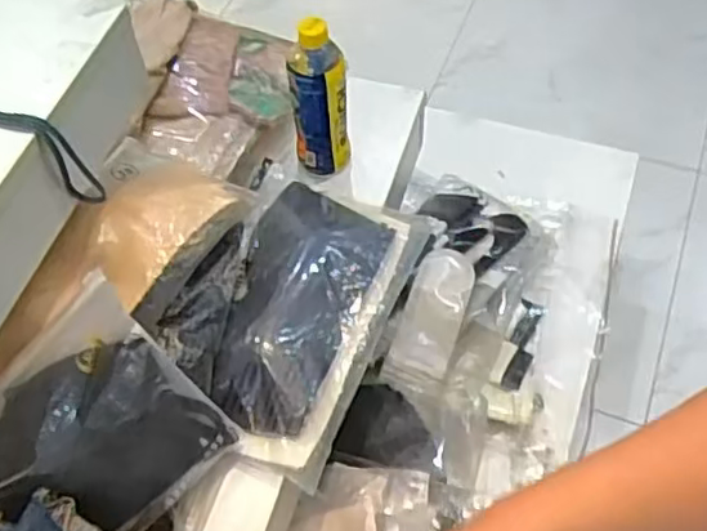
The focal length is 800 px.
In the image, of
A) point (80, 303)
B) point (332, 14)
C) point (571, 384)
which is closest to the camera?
point (80, 303)

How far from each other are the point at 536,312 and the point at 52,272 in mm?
694

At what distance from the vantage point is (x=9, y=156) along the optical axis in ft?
2.020

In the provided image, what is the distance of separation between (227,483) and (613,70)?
4.794 feet

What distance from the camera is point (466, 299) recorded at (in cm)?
111.6

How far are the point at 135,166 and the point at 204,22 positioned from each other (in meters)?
0.232

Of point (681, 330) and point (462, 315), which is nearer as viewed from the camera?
point (462, 315)

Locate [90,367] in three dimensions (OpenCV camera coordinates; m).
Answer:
(-0.223, 0.087, 0.670)

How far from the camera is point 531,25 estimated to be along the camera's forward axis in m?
1.912

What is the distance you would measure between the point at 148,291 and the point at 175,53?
0.338 meters

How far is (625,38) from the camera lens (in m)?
1.905

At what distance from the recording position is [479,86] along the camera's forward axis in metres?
1.830

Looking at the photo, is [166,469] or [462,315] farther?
[462,315]

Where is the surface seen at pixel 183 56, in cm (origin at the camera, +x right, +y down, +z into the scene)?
(-20.4, -25.1, 95.2)

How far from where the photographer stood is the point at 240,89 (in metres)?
0.969

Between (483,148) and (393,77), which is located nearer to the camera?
(483,148)

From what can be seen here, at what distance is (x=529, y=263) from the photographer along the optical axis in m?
1.164

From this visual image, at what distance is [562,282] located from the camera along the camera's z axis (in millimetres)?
1200

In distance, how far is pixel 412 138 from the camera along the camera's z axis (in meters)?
1.106

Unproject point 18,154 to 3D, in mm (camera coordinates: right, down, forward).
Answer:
(-261, -87, 615)

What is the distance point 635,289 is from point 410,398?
26.78 inches

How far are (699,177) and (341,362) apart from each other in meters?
1.165

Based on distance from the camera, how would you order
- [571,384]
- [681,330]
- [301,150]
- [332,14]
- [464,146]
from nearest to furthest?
[301,150], [571,384], [464,146], [681,330], [332,14]
